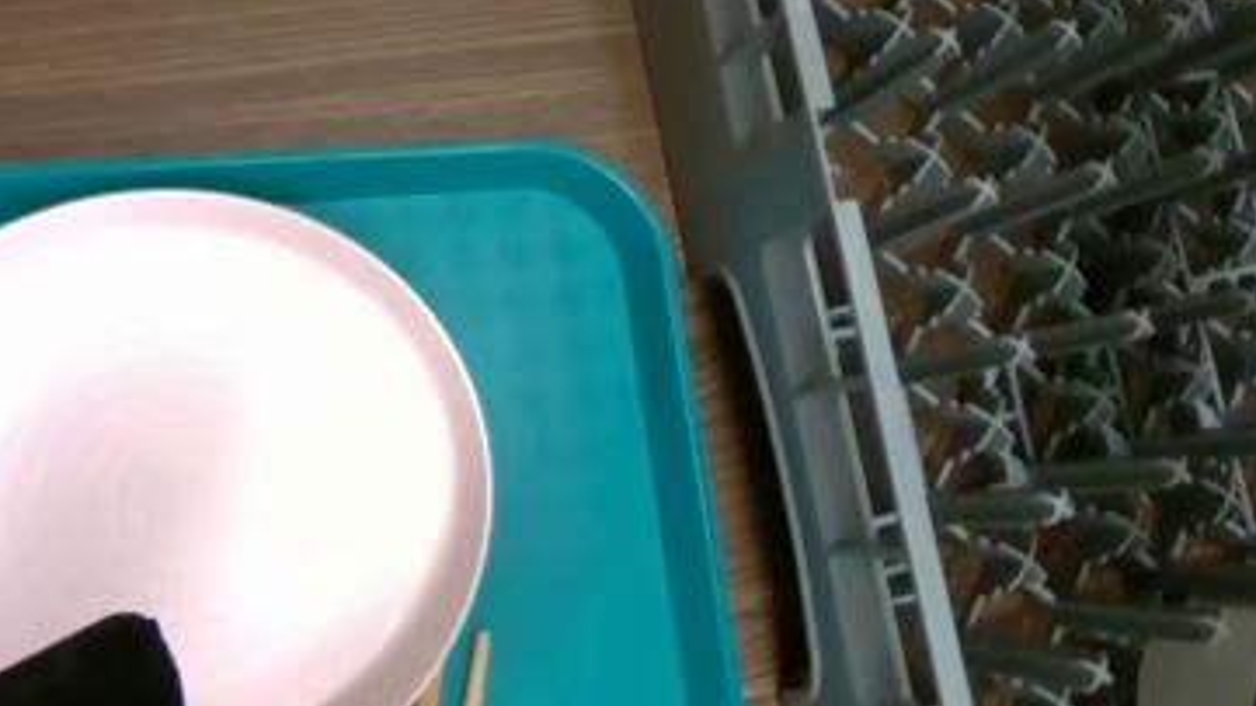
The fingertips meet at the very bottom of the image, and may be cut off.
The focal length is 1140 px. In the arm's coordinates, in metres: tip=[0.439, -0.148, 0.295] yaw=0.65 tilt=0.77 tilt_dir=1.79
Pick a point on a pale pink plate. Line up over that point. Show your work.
Pale pink plate: pixel (147, 426)
Where the gripper would land: (364, 575)
Offset right in the picture ≈ -0.067 m
Offset up in the picture ≈ 0.044 m
Picture right, in the arm's axes = (cos(yaw), sin(yaw)) = (cos(0.65), sin(0.65)) = (0.796, 0.605)
Picture up, in the arm's axes = (-sin(yaw), cos(yaw)) = (-0.605, 0.796)
Move = offset right × picture right + offset up × picture up = -0.067 × (0.796, 0.605) + 0.044 × (-0.605, 0.796) = (-0.080, -0.006) m
New position = tip + move = (0.439, -0.148) + (-0.080, -0.006) = (0.359, -0.154) m
Distance to move = √((-0.080)² + (-0.006)²) = 0.080 m
Lined up already (within 0.02 m)? 0.080 ≥ 0.02, so no
